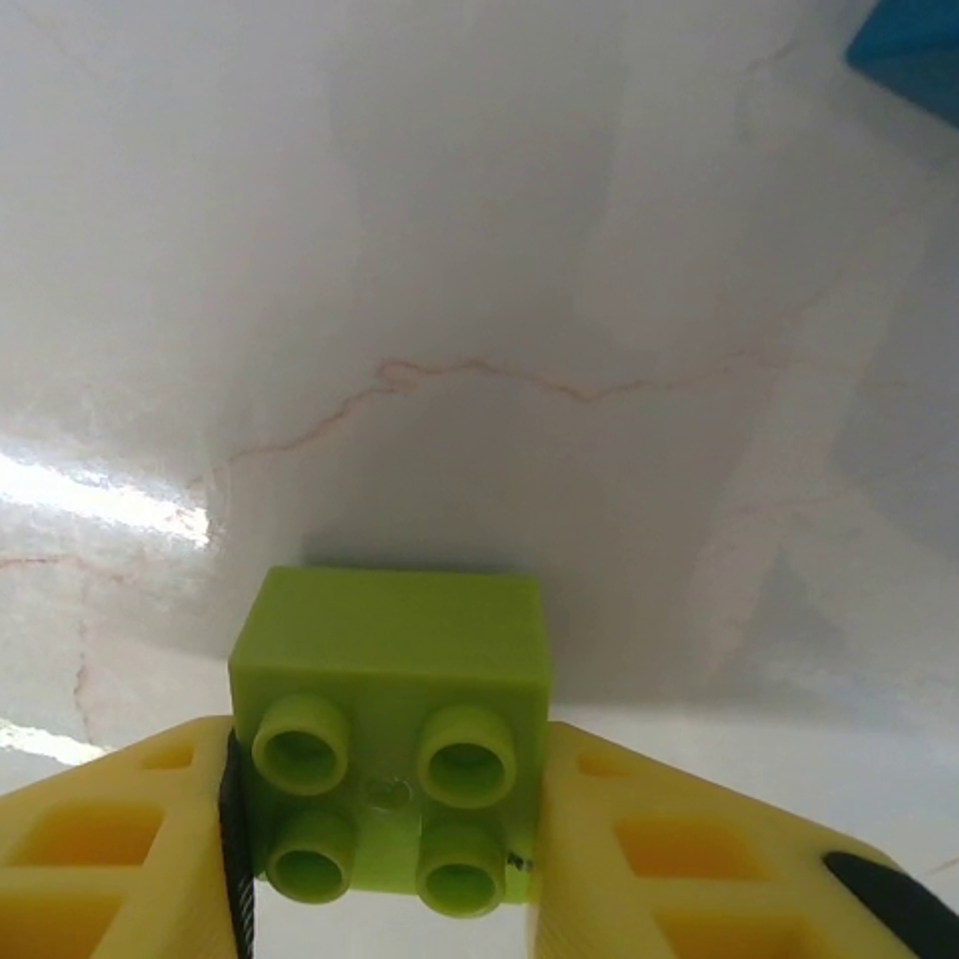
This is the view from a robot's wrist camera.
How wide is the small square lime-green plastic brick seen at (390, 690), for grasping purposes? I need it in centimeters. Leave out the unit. 3.1
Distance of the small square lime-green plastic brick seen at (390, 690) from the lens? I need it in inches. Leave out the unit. 3.0
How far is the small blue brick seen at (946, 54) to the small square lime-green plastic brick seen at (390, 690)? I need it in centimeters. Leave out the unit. 7.1
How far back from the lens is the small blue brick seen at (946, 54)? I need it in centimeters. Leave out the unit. 6.1
